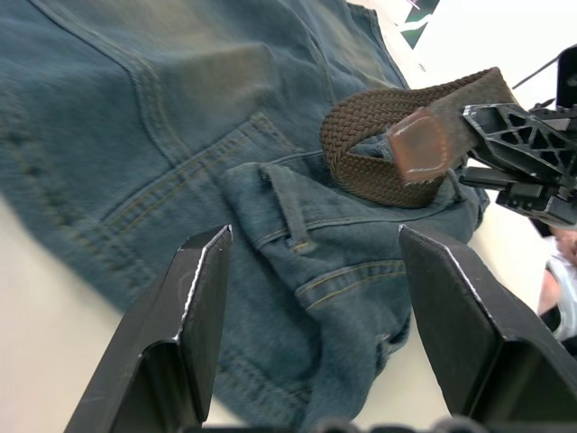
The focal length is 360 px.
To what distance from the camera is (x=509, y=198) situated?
223mm

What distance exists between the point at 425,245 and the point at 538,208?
0.164m

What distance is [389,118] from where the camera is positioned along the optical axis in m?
0.202

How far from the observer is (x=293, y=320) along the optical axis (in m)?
0.155

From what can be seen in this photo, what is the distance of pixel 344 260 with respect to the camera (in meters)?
0.179

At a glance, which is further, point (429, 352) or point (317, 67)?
point (317, 67)

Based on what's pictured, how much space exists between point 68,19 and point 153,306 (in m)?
0.181

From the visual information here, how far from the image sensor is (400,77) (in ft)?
1.703

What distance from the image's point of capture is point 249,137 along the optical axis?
0.711 ft

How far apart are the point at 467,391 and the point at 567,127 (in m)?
0.184

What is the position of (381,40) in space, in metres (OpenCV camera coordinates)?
(0.149, -0.260, 0.537)

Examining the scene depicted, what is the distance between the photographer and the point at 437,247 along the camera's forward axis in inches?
3.09

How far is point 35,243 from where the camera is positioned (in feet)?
0.397

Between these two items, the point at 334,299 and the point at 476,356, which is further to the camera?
the point at 334,299

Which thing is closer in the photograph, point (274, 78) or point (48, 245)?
point (48, 245)

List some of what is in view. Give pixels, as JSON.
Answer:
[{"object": "folded braided belt", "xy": [387, 145]}]

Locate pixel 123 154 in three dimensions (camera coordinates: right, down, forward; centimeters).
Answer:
(-7.1, -2.5, 15.8)

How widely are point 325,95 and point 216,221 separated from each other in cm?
18.9
